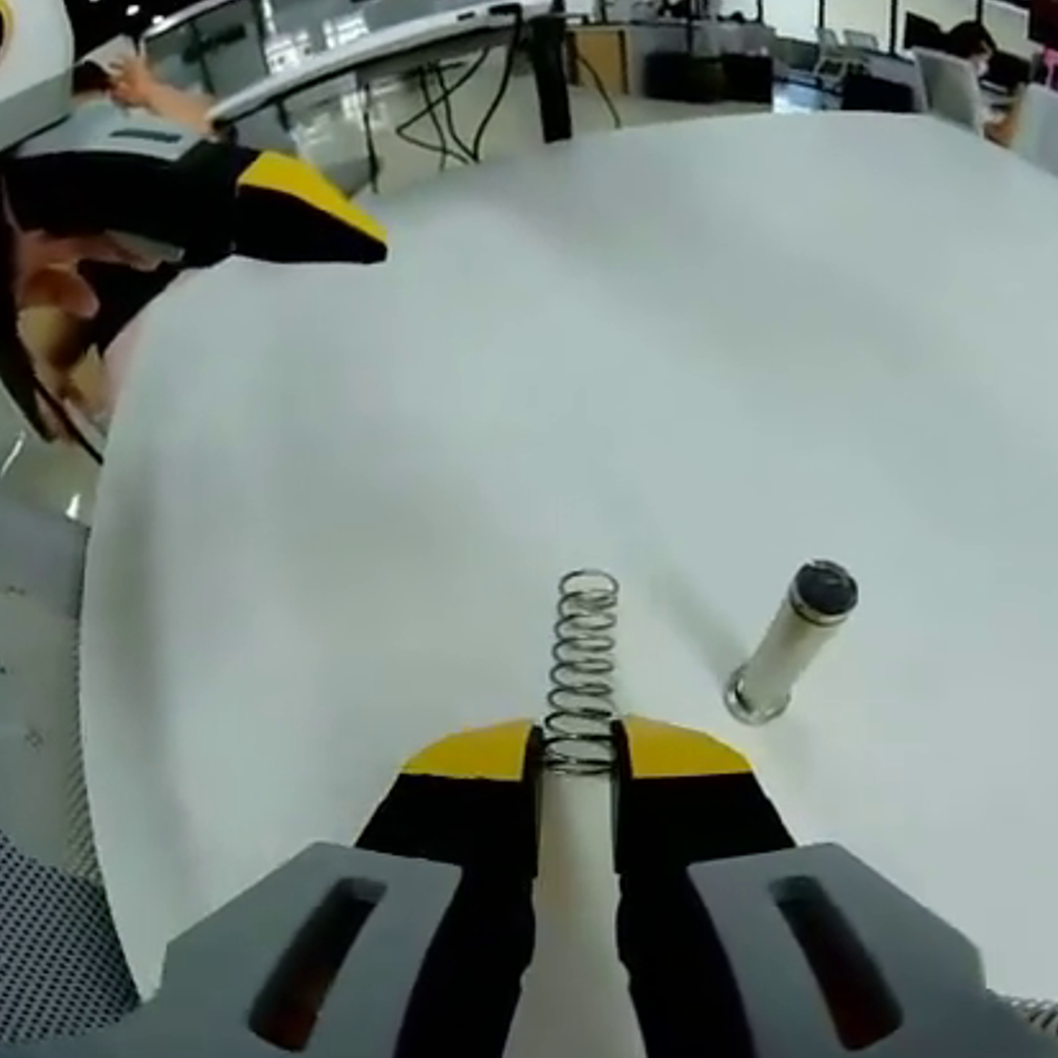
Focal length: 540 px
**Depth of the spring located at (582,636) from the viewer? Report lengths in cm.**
approximately 13.7cm

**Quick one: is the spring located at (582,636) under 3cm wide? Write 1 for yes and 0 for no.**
1

